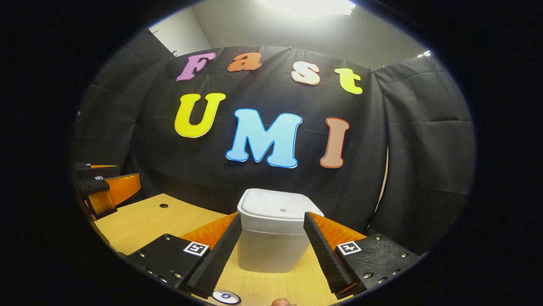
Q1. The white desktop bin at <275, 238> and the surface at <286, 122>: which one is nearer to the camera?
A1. white desktop bin at <275, 238>

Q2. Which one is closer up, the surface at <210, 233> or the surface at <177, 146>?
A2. surface at <210, 233>

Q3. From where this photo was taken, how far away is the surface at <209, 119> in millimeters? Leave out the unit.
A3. 630

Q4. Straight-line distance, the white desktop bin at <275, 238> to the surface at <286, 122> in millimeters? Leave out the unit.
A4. 558

